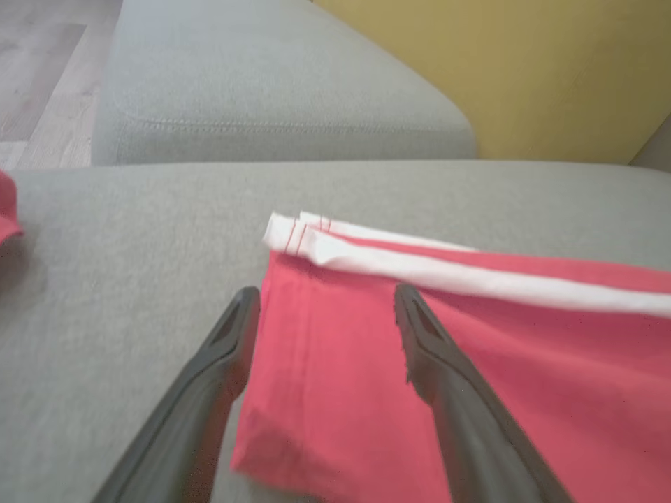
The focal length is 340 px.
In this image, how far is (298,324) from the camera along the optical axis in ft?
0.44

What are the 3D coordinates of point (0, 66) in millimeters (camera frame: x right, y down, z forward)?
(-1197, -668, 1145)

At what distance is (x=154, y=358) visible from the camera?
5.13 inches

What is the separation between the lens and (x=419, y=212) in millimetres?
248

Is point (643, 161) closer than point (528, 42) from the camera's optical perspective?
No

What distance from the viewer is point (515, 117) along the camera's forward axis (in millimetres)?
560

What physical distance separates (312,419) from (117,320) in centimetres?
9.4

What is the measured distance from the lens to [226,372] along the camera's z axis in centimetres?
7.4

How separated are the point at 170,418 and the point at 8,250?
0.532ft

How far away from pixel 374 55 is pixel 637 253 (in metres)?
0.58

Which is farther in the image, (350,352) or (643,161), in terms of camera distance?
(643,161)

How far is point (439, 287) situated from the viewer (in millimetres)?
153

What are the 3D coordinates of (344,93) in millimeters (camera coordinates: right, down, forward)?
(13, -220, 484)

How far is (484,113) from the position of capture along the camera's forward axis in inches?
23.87

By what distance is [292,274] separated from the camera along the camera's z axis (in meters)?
0.15

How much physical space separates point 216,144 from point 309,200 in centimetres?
22.0

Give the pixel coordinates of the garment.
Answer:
(507,377)

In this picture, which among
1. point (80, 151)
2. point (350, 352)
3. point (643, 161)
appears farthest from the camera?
point (80, 151)
